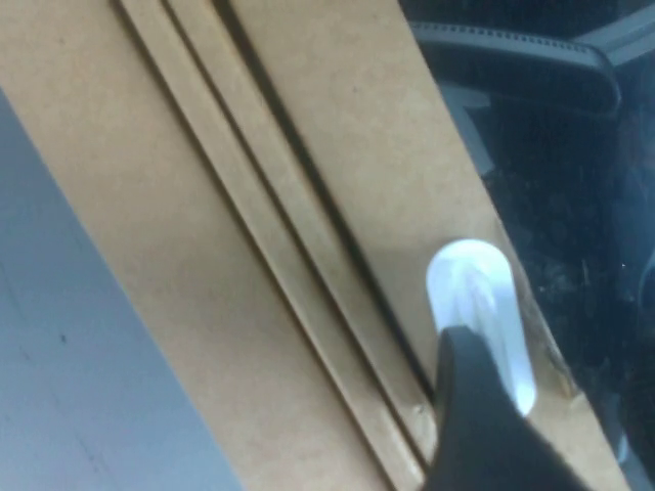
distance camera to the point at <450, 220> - 11.2 centimeters.
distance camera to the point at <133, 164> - 11.3 centimeters.
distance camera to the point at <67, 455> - 25.4 centimeters.
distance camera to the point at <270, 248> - 11.4 centimeters.
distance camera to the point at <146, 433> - 27.6 centimeters.
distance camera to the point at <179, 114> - 11.1 centimeters.
